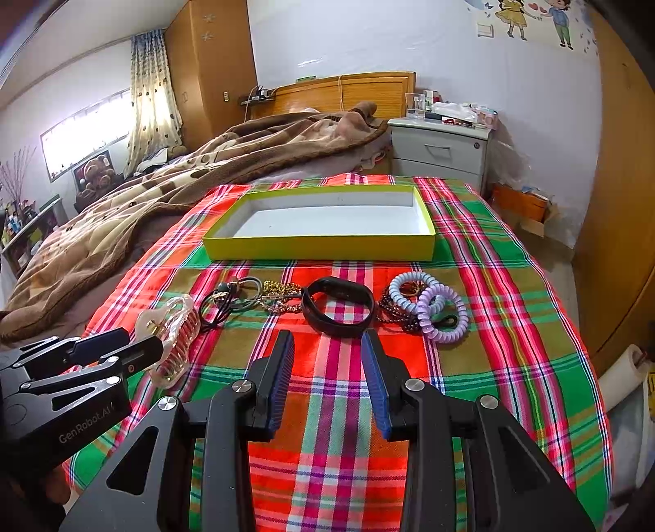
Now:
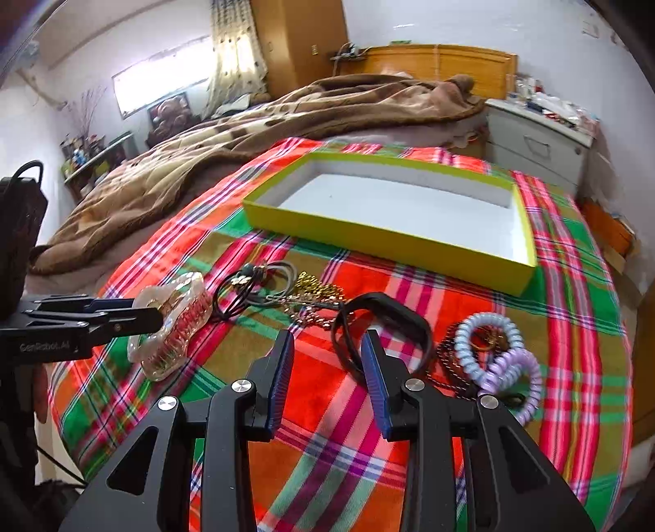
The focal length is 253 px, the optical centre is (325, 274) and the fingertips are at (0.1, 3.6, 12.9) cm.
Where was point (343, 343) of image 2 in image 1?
[311, 315]
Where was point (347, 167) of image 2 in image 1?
[277, 202]
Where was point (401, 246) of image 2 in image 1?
[335, 245]
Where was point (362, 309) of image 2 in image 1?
[318, 292]
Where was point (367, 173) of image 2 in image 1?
[295, 203]
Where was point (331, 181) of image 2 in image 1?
[267, 214]
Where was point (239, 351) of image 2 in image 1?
[234, 344]
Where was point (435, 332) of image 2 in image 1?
[374, 294]
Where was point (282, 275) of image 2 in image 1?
[250, 287]
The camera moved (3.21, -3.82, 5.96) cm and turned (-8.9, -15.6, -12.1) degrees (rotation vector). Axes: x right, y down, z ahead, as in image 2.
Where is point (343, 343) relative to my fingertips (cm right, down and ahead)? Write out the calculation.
Match in image 1: (311, 315)
Lens distortion: small
With the camera's turn undone = (311, 315) rotated by (8.9, 15.6, 12.1) degrees = (376, 279)
Shift in y = 279 - 343 = -64 px
Pixels from centre = 279 - 274 = 5 px
Depth = (focal length * move down - pixels from centre * move ahead) / shift = (253 * (-3.82) - 5 * 5.96) / (-64) = (-966.46 - 29.8) / (-64) = -996.26 / (-64) = 15.6 cm
Right of the camera = (x - centre x) * depth / focal length = (343 - 325) * 15.6 / 253 = 1.1 cm
Down from the camera = (y - centre y) * depth / focal length = (343 - 274) * 15.6 / 253 = 4.3 cm
Offset = (right, down, depth) - fingertips = (1.1, 4.3, 15.6) - (0.1, 3.6, 12.9) = (1.0, 0.7, 2.7) cm
Between the fingers? no
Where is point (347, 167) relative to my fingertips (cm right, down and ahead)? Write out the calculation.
Match in image 1: (277, 202)
Lens distortion: too large to triangulate
Depth by eye: about 32.1 cm
Right of the camera: about 2.9 cm
Down from the camera: about -14.5 cm
Offset = (right, down, depth) - fingertips = (2.9, -14.5, 32.1) - (0.1, 3.6, 12.9) = (2.8, -18.1, 19.2) cm
Between the fingers? no
